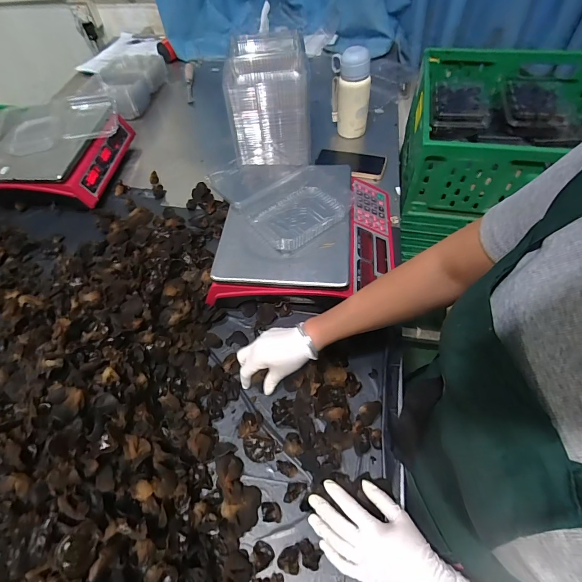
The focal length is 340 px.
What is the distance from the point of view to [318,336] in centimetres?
47.5

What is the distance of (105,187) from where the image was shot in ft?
2.69

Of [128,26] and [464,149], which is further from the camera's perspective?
[128,26]

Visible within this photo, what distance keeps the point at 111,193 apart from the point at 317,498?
31.27 inches

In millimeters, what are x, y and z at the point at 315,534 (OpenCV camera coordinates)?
(31, 316, 436)

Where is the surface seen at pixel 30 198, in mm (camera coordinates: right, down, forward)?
(-647, -229, 841)

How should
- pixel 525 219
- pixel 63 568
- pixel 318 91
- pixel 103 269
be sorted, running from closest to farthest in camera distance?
pixel 525 219 → pixel 63 568 → pixel 103 269 → pixel 318 91

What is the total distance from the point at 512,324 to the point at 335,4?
128.9 centimetres

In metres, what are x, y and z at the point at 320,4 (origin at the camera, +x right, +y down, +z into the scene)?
(0.099, -0.966, 1.186)

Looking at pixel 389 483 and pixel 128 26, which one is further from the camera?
pixel 128 26

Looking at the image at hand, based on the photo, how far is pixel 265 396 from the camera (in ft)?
1.74

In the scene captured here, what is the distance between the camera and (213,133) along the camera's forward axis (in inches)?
39.83

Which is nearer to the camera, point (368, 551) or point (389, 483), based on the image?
point (368, 551)

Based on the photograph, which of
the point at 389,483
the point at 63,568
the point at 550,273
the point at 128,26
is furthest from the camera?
the point at 128,26

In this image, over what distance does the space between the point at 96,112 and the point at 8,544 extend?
0.93m

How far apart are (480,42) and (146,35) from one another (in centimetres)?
126.3

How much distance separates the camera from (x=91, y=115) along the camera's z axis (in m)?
0.89

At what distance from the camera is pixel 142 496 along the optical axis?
16.40 inches

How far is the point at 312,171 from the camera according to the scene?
25.30 inches

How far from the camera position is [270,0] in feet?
3.81

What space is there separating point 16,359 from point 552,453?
0.68 m

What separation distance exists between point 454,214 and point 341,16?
0.83 metres

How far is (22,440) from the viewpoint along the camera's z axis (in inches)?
15.94
